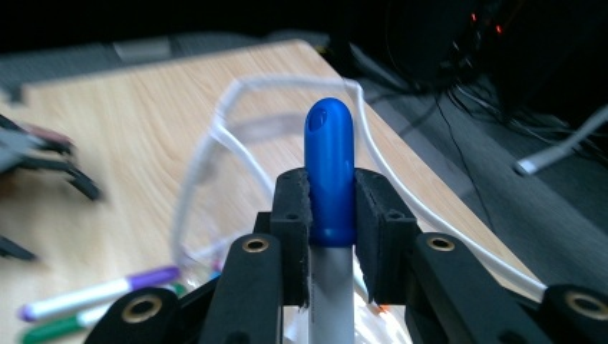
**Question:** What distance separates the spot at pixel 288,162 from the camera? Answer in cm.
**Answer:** 45.6 centimetres or so.

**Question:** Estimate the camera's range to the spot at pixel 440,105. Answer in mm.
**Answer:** Looks like 1733 millimetres.

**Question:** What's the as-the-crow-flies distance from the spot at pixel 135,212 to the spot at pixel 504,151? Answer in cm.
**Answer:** Looks like 171.7 centimetres.

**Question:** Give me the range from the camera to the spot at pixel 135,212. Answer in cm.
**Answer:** Roughly 37.1 centimetres.

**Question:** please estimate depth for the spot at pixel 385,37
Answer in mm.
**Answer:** The depth is 1614 millimetres.

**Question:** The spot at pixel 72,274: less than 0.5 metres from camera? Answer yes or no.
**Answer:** Yes.

